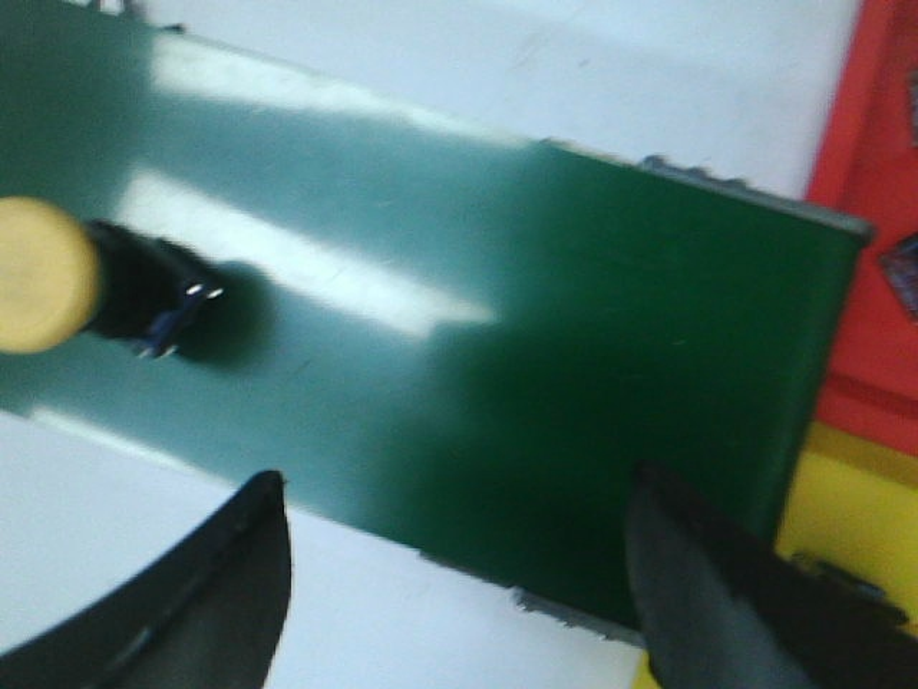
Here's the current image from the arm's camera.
the red tray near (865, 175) along-axis offset from the jaw tips = 20 centimeters
the yellow button near (49, 259) forward separation from the fingertips along the gripper's pointing direction = 6 centimeters
pre-approach fingertip alignment for the yellow button near (49, 259) = left by 10 centimeters and up by 3 centimeters
side shift to align with the red tray = right by 17 centimeters
